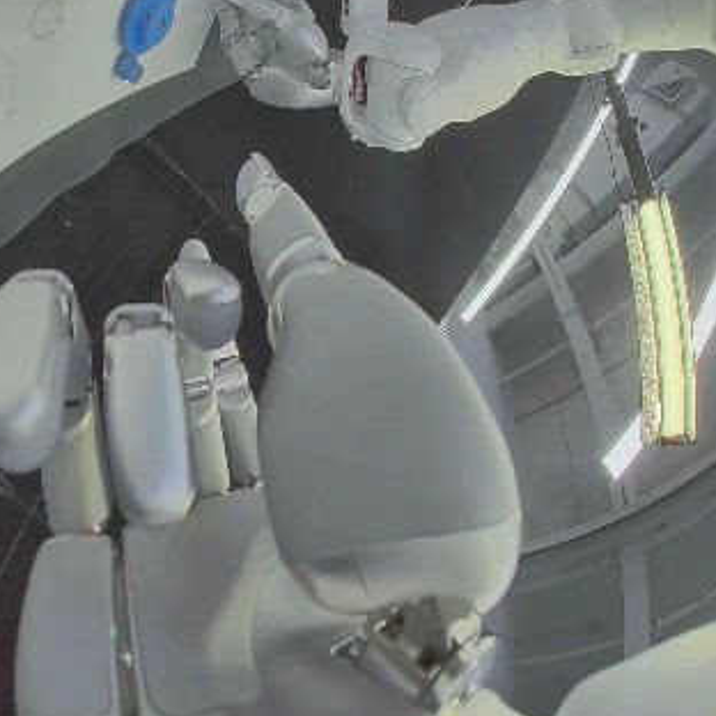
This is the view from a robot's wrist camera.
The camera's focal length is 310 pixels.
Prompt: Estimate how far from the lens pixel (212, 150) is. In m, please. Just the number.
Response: 0.758

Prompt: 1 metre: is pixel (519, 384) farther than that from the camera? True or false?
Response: true

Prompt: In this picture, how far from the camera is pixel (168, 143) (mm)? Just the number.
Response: 637

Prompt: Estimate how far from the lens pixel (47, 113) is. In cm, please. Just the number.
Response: 11.2

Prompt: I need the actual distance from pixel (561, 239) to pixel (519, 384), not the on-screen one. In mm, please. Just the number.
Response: 1446

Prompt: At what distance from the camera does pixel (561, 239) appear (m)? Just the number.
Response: 3.031

